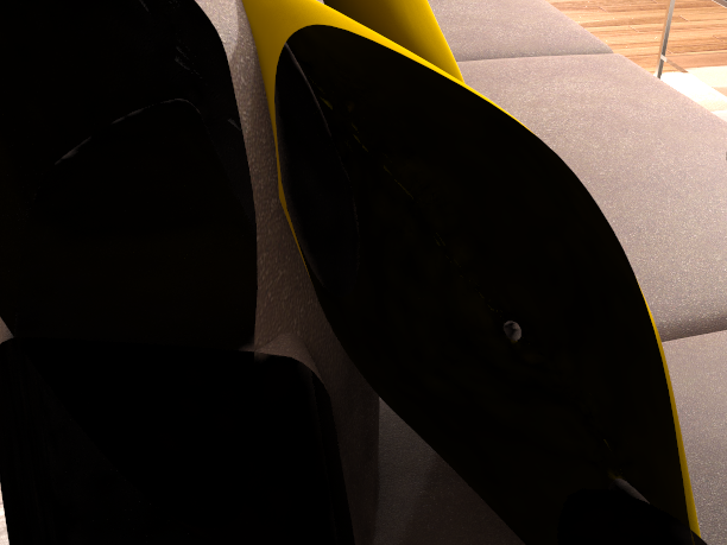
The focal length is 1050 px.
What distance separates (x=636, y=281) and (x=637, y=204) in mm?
673

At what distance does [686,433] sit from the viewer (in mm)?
1080

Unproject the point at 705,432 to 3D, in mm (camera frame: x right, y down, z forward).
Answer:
(359, 168, 1079)

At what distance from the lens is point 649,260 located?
1420mm

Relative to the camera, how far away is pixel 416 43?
1.80m

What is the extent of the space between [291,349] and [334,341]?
0.09m

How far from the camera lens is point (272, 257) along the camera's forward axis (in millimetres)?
895

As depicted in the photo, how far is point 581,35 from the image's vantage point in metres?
2.31

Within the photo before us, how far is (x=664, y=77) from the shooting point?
12.1 ft

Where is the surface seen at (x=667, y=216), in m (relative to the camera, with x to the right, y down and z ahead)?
(0.44, -0.08, 1.52)

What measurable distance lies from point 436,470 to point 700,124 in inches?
41.6

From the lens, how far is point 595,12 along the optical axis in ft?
14.3

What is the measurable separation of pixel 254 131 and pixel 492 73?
3.98 feet

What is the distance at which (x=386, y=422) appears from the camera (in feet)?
3.72

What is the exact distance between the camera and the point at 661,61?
3083 millimetres

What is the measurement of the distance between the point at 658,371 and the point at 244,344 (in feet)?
1.22

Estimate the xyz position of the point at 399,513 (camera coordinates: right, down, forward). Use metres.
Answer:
(0.03, 0.23, 1.01)
